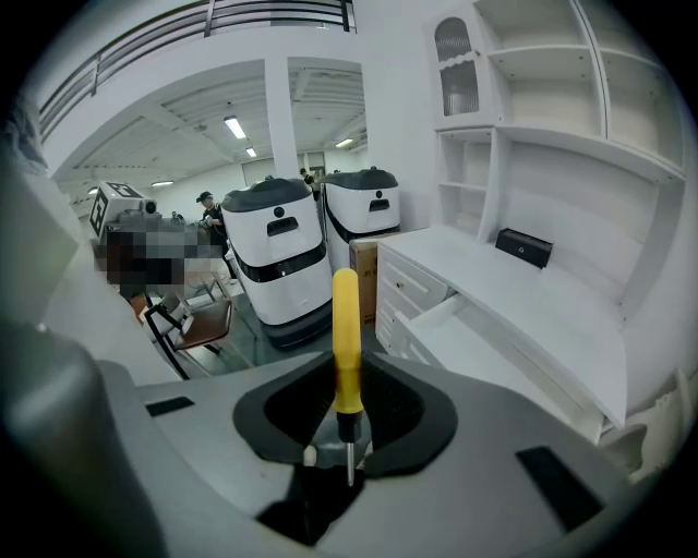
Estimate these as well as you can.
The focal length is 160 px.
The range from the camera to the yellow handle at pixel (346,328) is 0.107 metres.
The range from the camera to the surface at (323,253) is 1.024 metres.
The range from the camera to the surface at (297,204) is 0.770 metres.
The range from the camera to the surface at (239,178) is 3.937 metres.
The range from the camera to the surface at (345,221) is 1.060 metres.
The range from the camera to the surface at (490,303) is 0.333 metres.
